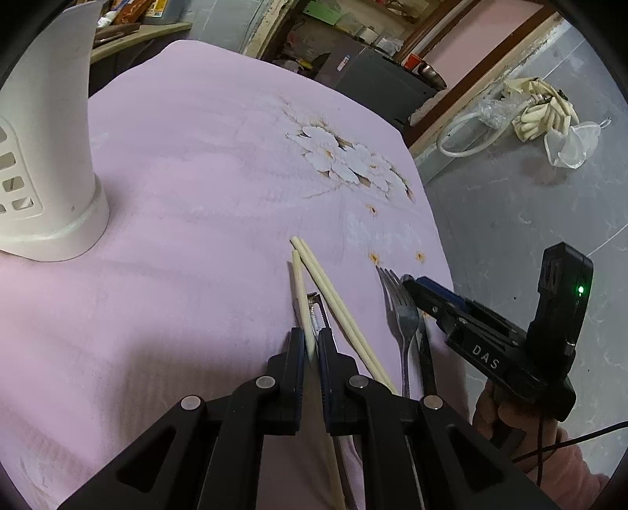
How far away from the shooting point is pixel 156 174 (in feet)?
0.446

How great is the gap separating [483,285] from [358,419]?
2.371 ft

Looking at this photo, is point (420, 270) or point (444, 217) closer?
point (420, 270)

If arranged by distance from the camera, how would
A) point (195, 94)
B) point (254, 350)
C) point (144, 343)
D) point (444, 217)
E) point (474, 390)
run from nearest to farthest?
point (144, 343) < point (254, 350) < point (195, 94) < point (474, 390) < point (444, 217)

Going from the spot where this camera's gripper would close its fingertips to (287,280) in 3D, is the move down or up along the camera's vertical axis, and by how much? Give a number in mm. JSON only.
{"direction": "up", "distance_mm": 30}

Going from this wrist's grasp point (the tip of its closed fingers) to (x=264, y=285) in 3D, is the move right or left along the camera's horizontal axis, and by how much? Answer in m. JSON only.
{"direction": "left", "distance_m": 0.027}

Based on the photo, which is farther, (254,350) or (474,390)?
(474,390)

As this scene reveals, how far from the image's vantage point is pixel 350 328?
15.0 centimetres

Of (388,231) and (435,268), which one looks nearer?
(388,231)

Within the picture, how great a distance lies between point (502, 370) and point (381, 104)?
123.1 cm

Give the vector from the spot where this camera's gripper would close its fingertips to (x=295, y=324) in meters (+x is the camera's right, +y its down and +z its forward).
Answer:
(-0.008, -0.005, 0.007)

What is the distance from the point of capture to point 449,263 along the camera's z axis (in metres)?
0.725

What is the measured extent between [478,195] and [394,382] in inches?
31.03

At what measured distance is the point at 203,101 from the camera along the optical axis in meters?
0.193

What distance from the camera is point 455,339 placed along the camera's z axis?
14.2cm

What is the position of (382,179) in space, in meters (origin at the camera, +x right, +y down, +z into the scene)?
(0.093, -0.120, 0.284)

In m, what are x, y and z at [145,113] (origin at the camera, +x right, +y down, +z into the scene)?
(-0.157, -0.152, 0.150)

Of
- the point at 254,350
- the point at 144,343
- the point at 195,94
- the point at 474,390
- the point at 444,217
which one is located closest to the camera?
the point at 144,343

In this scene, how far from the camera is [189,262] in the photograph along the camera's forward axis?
12.4 centimetres

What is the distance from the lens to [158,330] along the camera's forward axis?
0.329 ft

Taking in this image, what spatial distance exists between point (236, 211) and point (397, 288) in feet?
0.447

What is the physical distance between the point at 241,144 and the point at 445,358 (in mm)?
267

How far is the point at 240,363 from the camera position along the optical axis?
0.369 ft

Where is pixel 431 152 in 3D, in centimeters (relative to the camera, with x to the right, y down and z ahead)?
(46.8, -46.8, 76.3)

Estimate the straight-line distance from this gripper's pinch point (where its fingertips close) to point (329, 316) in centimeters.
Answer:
2.5

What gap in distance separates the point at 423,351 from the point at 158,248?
205mm

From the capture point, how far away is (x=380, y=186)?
272 mm
